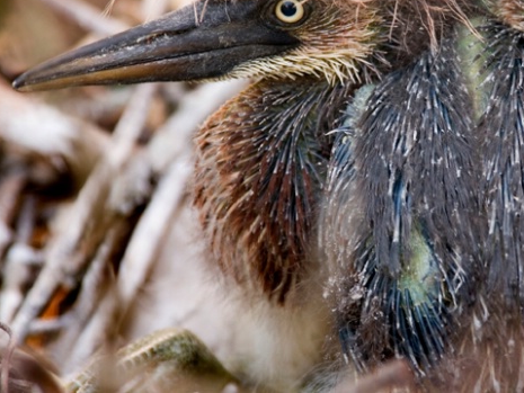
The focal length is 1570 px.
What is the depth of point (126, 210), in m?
0.365
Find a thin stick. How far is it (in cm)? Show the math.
Position in the image: (86, 211)
Edges: (20, 332), (153, 85)
Span in the image = sqrt((153 - 20)**2 + (332 - 85)**2) = 281 px
Actual span ~ 6.2 cm
Distance = focal length * actual span / span in the image = 1570 * 6.2 / 281 = 34.6 cm
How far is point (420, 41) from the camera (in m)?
0.292
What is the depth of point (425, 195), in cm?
27.5
